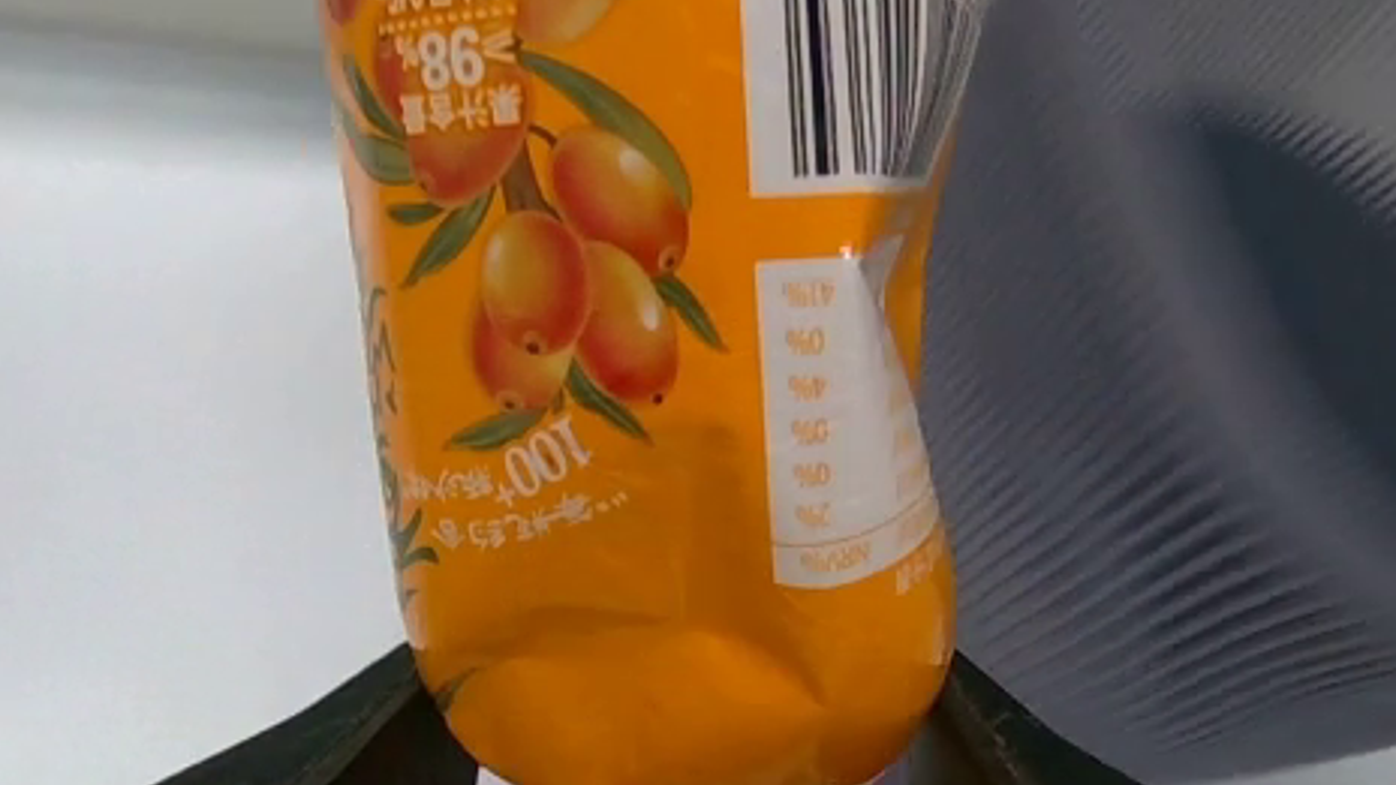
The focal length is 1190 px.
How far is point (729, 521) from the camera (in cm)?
9.9
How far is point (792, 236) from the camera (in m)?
0.093
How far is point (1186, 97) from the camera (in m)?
0.407
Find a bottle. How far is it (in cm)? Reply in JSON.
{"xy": [651, 73], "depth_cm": 8.8}
